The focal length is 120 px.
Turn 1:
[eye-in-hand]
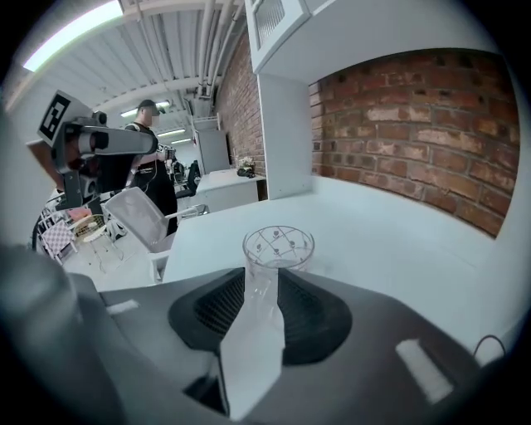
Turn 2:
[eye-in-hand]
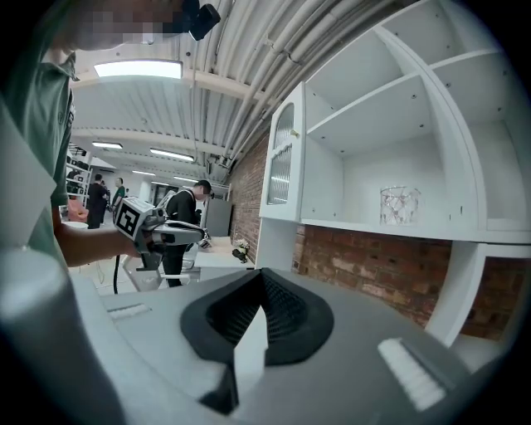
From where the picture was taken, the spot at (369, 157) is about 39.5 cm away.
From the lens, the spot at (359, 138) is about 36.7 cm away.
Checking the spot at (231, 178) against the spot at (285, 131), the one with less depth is the spot at (285, 131).
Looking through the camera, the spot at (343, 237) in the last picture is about 53.8 cm away.
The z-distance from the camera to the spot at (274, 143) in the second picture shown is 63.0 cm.
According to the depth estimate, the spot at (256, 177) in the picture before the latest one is 123.4 cm from the camera.
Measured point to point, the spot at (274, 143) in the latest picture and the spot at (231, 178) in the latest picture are 312.3 cm apart.
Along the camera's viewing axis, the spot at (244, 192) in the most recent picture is 223.6 cm out.
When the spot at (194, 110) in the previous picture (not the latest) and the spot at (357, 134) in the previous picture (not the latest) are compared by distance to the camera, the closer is the spot at (357, 134) in the previous picture (not the latest).
